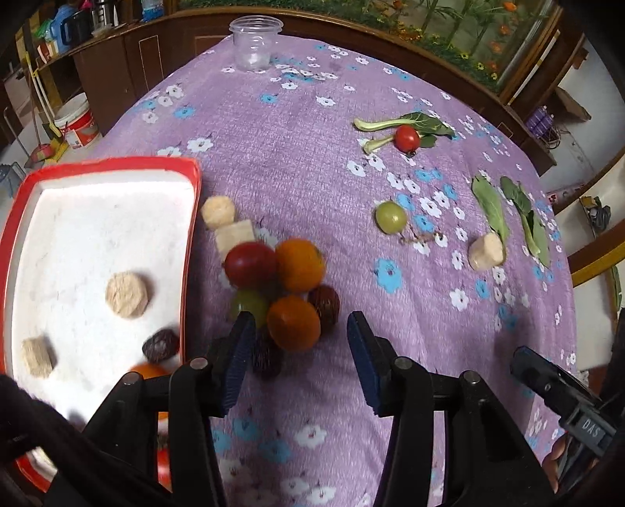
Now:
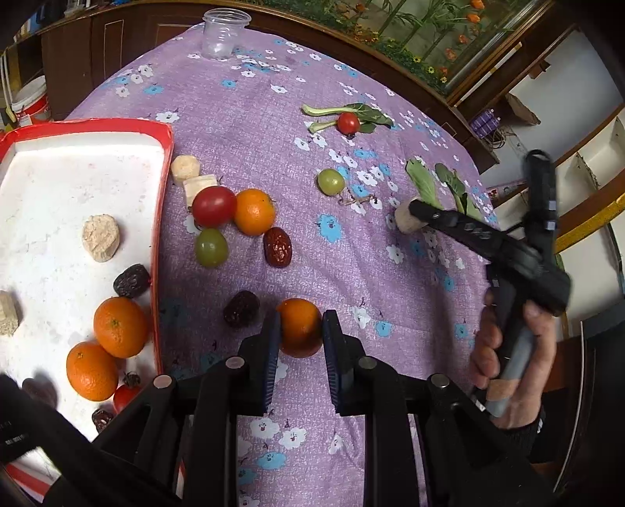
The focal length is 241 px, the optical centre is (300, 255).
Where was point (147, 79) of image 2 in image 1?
[177, 100]
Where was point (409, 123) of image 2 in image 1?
[469, 130]
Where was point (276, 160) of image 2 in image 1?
[327, 192]
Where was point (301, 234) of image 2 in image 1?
[355, 286]
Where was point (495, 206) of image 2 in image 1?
[556, 214]
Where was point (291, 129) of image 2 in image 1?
[343, 150]
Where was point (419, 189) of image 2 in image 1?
[486, 213]
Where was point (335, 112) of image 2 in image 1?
[391, 125]
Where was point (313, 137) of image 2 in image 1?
[369, 158]
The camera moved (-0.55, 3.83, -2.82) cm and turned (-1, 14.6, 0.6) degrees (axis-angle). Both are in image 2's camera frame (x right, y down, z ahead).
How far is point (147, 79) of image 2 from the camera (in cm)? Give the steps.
Same point in image 1: (177, 100)
Lens distortion: too large to triangulate
Depth by eye ≈ 20.7 cm
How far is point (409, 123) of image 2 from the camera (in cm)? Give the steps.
Same point in image 1: (469, 130)
Lens distortion: too large to triangulate
Depth by eye ≈ 45.9 cm
